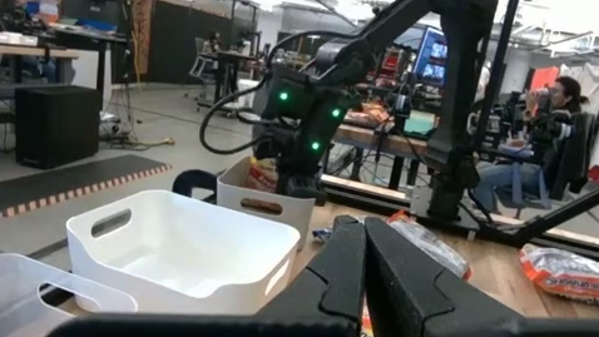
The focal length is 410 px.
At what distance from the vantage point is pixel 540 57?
16.001 ft

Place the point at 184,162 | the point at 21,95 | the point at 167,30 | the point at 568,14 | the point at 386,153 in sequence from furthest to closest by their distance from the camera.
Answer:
the point at 167,30, the point at 568,14, the point at 184,162, the point at 21,95, the point at 386,153

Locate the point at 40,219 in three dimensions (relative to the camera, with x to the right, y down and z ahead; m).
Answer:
(-1.451, 0.289, 2.385)

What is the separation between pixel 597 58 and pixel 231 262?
19.264 feet

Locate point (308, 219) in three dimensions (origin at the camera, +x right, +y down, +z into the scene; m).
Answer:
(0.014, 0.072, 0.572)

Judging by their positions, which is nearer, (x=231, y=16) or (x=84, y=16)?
(x=84, y=16)

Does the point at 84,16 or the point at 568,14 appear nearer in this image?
the point at 84,16

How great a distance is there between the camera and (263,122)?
564 mm

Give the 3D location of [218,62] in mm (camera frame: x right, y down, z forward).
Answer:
(-1150, -1531, 5919)

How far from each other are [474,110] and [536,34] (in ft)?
16.719

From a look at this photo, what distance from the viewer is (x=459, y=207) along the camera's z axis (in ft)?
2.407

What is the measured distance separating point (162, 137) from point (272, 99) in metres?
4.204

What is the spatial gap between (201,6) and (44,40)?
263.7 centimetres

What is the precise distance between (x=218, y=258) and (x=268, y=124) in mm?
193

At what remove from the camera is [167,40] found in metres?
5.591

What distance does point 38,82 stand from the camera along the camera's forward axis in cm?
363.9

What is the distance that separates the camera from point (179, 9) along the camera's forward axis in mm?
5564

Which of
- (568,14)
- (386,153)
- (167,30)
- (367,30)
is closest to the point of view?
(367,30)

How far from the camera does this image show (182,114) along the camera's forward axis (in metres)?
5.599

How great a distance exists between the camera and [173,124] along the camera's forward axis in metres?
5.109

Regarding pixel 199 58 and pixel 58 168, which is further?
pixel 199 58

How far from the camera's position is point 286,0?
5489mm

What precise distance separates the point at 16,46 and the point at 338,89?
3.163m
